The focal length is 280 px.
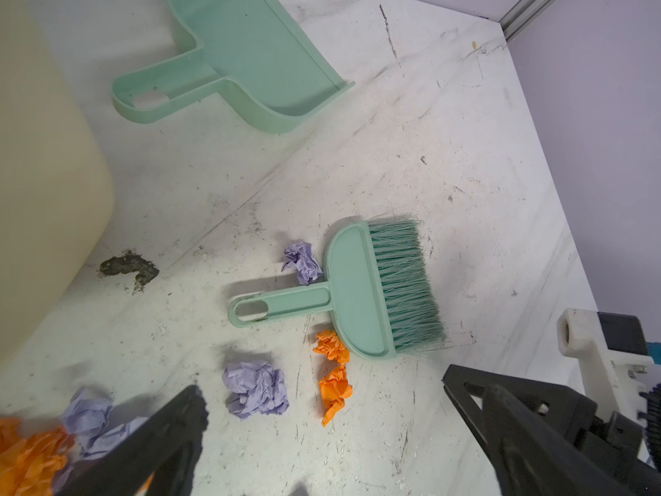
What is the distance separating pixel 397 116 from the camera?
1.070 ft

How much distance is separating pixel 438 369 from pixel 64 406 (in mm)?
288

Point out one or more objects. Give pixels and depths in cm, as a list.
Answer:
- green brush [361,292]: 26.2 cm
- green dustpan [257,56]: 26.6 cm

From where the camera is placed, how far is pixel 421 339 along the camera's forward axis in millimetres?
278

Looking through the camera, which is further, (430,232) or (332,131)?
(430,232)

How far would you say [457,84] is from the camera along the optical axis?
1.265ft

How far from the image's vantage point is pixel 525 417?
74mm

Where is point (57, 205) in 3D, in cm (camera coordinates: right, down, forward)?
(-12.4, -1.8, 13.5)

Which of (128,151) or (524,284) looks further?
(524,284)

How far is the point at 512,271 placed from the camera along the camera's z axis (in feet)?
1.17

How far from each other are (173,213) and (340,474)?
0.23 meters

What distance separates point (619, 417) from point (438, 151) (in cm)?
28.4

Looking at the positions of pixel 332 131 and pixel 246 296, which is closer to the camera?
pixel 246 296

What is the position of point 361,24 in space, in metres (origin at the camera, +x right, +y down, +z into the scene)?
(0.038, -0.252, 0.330)

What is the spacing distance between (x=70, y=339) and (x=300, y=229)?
0.539ft

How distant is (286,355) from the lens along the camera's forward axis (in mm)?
228

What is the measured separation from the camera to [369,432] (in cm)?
24.2

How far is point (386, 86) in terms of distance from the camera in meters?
0.33
